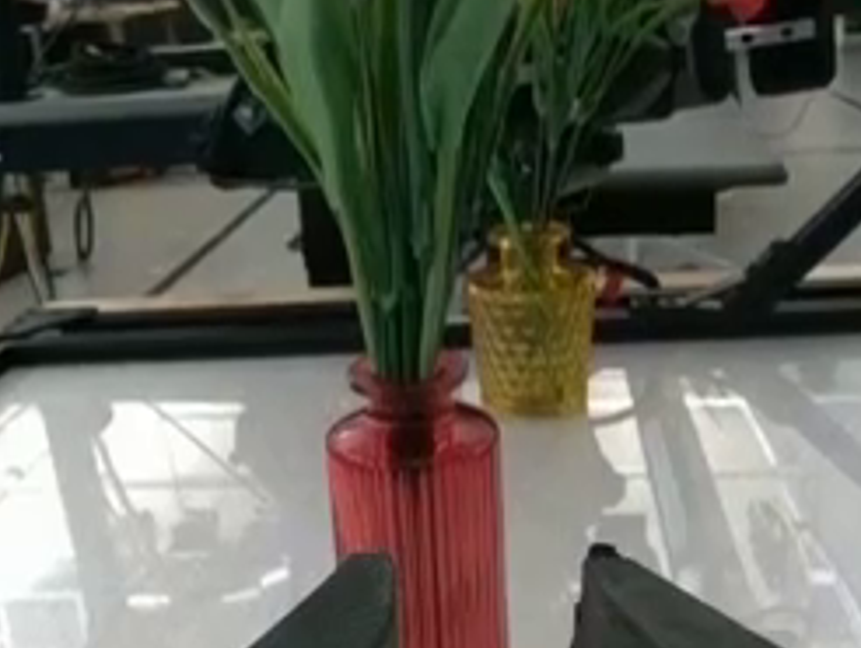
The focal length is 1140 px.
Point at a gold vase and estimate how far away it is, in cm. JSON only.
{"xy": [530, 285], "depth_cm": 60.2}
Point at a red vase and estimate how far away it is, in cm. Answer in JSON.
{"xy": [414, 446], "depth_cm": 31.2}
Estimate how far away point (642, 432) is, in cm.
60.4
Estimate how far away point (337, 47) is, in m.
0.27
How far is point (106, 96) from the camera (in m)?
1.09
